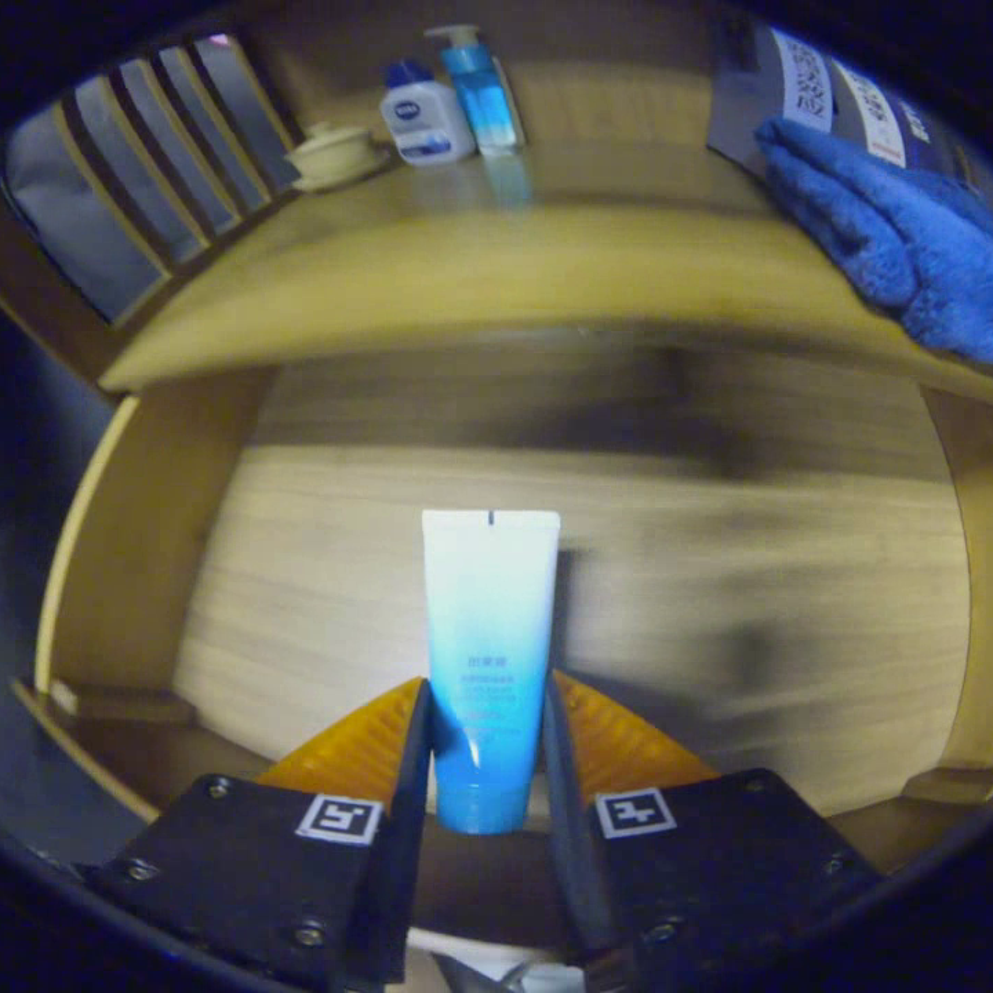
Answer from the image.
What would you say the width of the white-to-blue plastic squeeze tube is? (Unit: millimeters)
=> 35
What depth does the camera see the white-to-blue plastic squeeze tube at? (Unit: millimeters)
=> 126
